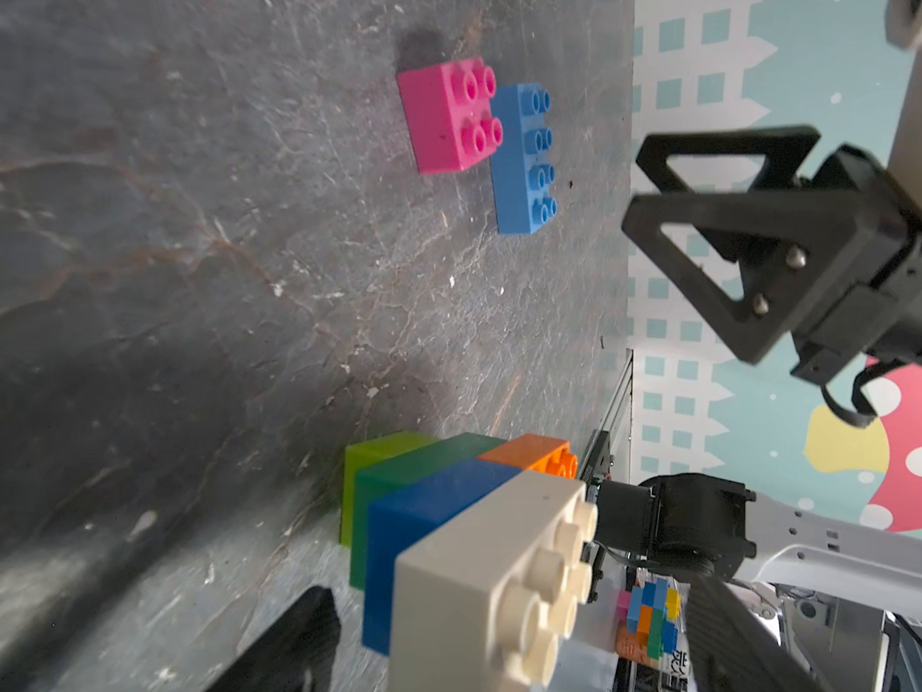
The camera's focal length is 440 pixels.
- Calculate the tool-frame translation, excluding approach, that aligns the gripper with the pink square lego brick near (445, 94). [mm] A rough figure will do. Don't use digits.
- Left twenty-one millimetres / up ninety-seven millimetres
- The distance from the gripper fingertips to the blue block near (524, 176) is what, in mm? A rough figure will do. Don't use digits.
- One hundred eighty-three millimetres
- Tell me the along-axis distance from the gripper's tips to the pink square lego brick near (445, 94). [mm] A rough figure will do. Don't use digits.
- One hundred ten millimetres
